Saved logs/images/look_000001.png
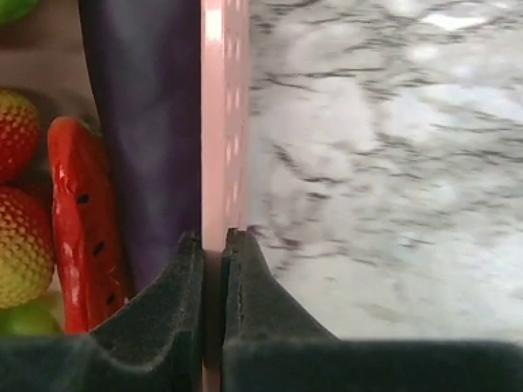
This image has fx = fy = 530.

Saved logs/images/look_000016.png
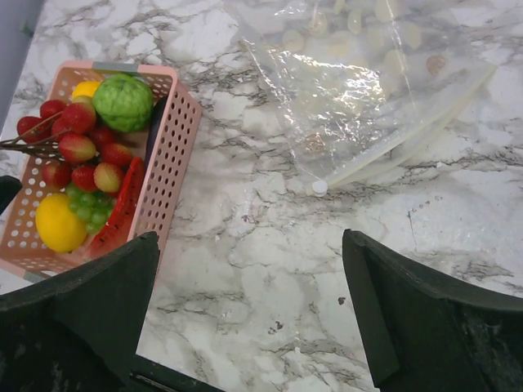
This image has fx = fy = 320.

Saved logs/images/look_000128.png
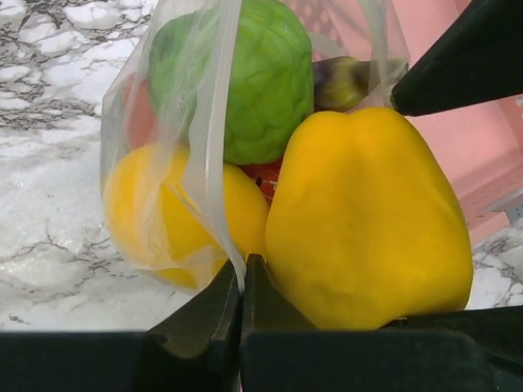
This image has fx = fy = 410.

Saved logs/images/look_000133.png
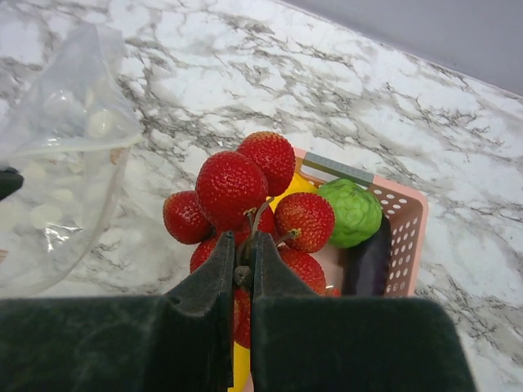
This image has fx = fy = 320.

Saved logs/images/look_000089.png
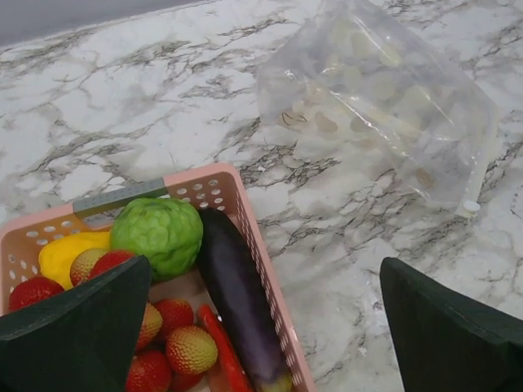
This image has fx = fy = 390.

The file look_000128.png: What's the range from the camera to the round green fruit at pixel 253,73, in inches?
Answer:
5.9 inches
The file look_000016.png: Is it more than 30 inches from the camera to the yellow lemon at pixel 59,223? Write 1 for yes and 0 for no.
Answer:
0
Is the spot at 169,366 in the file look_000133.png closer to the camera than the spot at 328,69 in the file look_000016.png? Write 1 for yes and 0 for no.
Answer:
1
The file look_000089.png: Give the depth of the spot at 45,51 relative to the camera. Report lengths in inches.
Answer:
21.8 inches
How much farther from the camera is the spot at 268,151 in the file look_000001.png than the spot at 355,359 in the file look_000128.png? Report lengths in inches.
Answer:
7.0 inches
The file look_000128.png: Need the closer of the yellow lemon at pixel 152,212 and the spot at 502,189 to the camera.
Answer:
the yellow lemon at pixel 152,212
